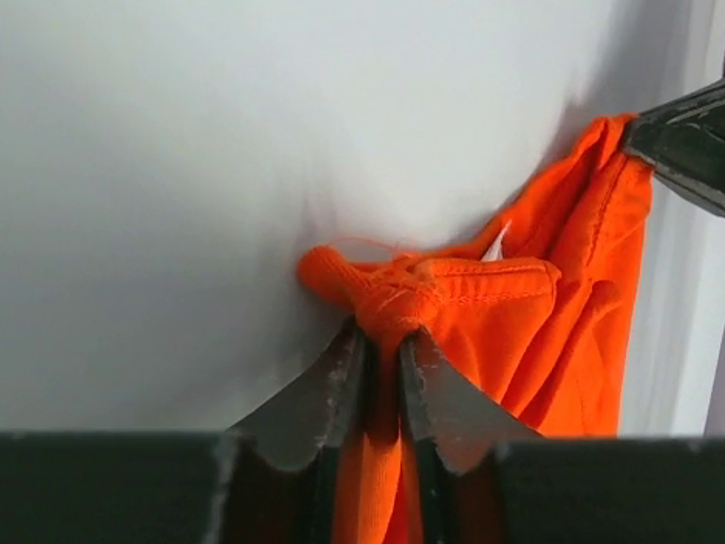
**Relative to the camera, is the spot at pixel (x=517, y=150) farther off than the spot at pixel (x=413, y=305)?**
yes

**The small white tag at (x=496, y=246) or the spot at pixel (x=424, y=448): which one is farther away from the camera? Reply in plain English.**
The small white tag at (x=496, y=246) is farther.

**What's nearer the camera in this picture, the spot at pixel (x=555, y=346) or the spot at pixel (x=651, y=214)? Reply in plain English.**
Should be the spot at pixel (x=555, y=346).

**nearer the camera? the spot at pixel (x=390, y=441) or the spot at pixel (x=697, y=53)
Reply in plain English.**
The spot at pixel (x=390, y=441) is in front.

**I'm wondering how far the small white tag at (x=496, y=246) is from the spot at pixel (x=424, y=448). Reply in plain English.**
approx 14.5 centimeters

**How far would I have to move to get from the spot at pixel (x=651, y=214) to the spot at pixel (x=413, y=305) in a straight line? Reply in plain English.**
Straight line: 27.5 centimeters.

